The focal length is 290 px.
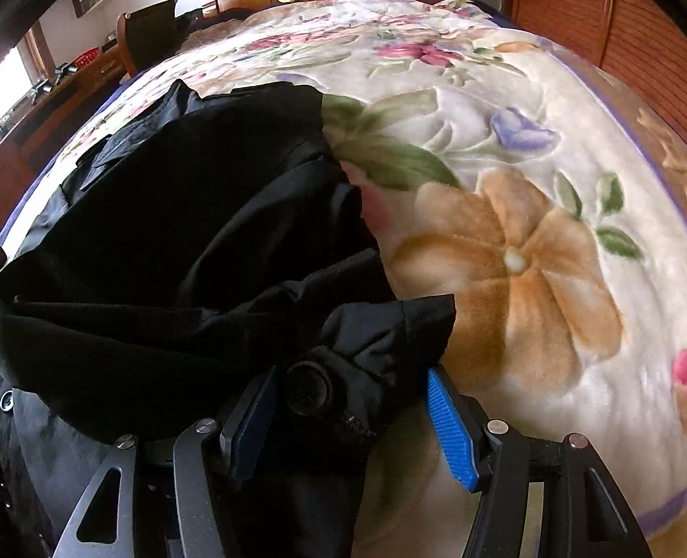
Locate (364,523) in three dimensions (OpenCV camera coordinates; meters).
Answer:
(0.007, 0.091, 0.081)

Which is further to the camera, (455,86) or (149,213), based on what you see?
(455,86)

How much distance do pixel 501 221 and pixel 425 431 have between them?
0.414 ft

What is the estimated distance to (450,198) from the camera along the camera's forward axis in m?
0.164

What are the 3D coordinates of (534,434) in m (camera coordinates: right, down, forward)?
(0.082, 0.065, 0.092)

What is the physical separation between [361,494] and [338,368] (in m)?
0.050

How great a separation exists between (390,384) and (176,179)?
0.144 m

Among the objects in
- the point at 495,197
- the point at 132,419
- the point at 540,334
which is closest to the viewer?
the point at 132,419

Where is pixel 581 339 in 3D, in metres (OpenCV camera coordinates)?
(0.123, 0.030, 0.113)

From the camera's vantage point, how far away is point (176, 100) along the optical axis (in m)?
0.279

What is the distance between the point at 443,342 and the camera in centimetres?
10.4

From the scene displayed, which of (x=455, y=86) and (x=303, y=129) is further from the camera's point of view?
(x=455, y=86)

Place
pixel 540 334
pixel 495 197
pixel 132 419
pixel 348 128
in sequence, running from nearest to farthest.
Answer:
1. pixel 132 419
2. pixel 540 334
3. pixel 495 197
4. pixel 348 128

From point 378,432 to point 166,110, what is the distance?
0.406 metres

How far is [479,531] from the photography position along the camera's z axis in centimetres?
3.5

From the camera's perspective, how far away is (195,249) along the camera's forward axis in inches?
5.14

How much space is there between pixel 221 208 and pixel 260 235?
0.036 meters

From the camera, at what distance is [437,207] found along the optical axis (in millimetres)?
160

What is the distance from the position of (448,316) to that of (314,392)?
0.181ft

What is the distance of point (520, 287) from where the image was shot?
0.132 metres

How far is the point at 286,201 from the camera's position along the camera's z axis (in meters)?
0.129

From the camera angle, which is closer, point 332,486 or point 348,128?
point 332,486

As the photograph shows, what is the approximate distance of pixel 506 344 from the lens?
117 millimetres
